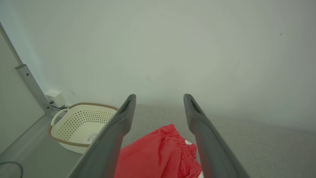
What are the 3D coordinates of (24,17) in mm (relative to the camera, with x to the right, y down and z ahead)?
(-520, -267, 440)

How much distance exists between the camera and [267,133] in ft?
1.031

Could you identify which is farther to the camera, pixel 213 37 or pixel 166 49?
pixel 166 49

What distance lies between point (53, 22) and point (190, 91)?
557mm

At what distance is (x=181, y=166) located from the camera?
0.192m

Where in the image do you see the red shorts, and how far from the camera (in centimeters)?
(158, 153), 19.2 centimeters

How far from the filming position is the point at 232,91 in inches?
16.02

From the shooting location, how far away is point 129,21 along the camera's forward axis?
371 millimetres

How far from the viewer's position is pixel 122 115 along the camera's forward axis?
0.083 m

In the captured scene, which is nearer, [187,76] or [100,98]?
[187,76]

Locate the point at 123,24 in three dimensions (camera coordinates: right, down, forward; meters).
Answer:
(-0.107, -0.192, 0.379)

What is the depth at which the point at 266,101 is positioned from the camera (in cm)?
39.7

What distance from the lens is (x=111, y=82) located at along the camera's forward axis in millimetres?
506

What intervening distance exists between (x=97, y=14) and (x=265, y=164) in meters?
0.589

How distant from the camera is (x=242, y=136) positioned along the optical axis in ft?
0.988

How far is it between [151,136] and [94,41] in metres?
0.388

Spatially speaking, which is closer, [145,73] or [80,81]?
[145,73]

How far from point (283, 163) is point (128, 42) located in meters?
0.510
